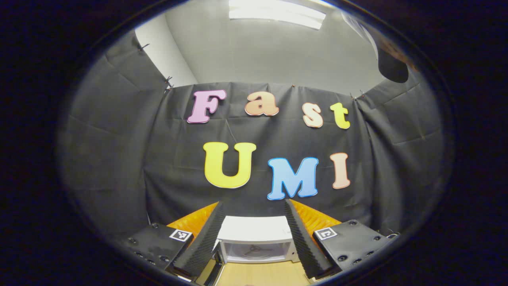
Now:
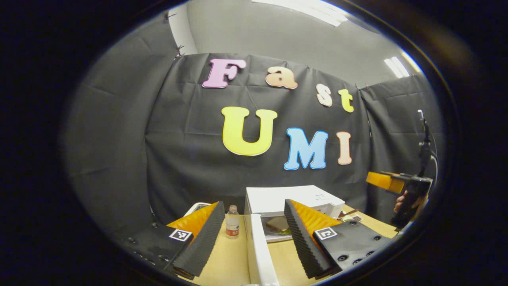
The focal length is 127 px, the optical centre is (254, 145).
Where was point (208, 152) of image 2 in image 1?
[193, 184]
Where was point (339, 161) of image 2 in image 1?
[335, 185]
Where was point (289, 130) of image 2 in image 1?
[271, 161]
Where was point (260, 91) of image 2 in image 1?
[240, 123]
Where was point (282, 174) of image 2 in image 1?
[267, 203]
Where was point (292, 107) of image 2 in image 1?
[275, 135]
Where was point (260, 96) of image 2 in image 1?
[240, 128]
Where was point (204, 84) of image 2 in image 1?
[188, 119]
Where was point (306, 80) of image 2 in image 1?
[290, 101]
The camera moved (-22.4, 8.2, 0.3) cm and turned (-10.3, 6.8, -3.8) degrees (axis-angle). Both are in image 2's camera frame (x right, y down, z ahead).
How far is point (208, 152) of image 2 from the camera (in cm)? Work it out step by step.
Match in image 1: (193, 184)
Lens distortion: too large to triangulate
Depth ≈ 69.9 cm
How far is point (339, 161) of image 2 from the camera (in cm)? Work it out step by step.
Match in image 1: (335, 185)
Lens distortion: too large to triangulate
Depth ≈ 86.3 cm
